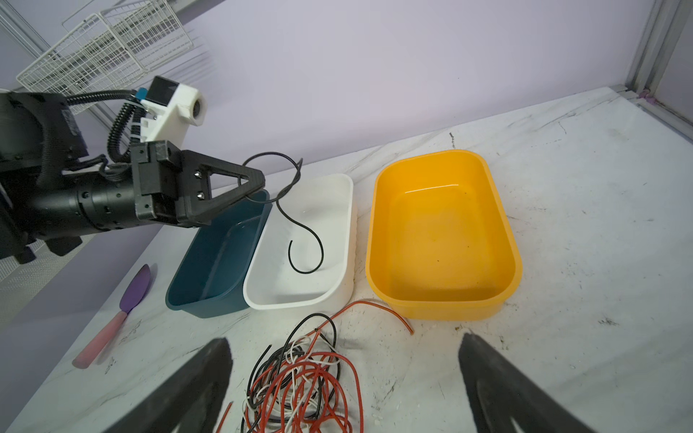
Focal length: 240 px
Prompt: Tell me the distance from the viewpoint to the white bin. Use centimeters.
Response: About 34.1 centimeters

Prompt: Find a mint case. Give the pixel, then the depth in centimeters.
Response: I can't answer that: there isn't a mint case in the photo.

